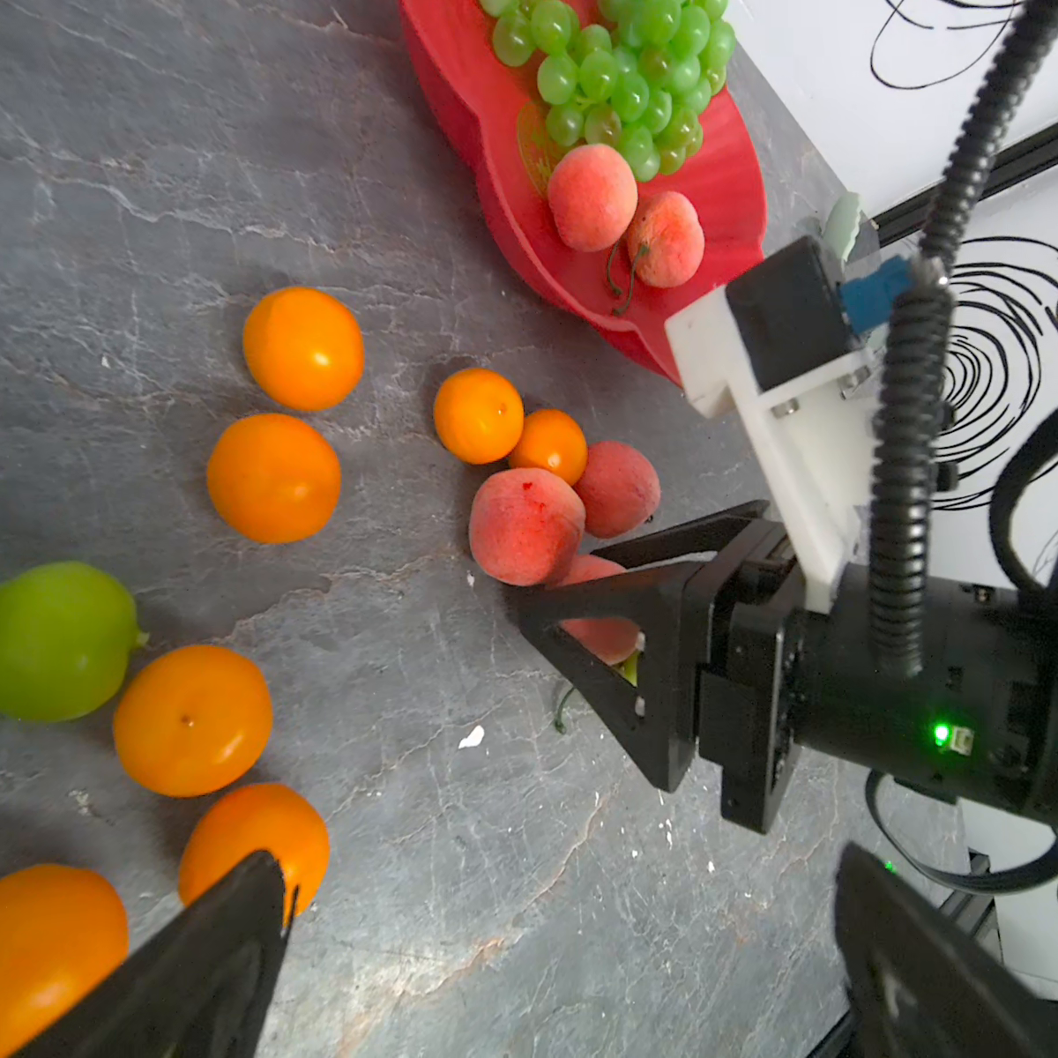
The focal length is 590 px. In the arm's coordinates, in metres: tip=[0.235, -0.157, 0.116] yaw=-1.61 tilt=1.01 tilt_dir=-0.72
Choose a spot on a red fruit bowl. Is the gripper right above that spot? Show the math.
Red fruit bowl: at (453, 100)
Going straight down, the gripper lands at: (325, 804)
Offset right in the image ≈ 0.012 m
Offset up in the image ≈ 0.204 m
Image right, in the arm's axes = (cos(yaw), sin(yaw)) = (cos(-1.61), sin(-1.61)) = (-0.039, -0.999)
Image up, in the arm's axes = (-sin(yaw), cos(yaw)) = (0.999, -0.039)
Move = offset right × image right + offset up × image up = 0.012 × (-0.039, -0.999) + 0.204 × (0.999, -0.039) = (0.203, -0.020) m
Target = tip + move = (0.235, -0.157) + (0.203, -0.020) = (0.438, -0.177) m
Distance to move = √(0.203² + (-0.020)²) = 0.204 m
Lined up (within 0.02 m)? 0.204 ≥ 0.02, so no
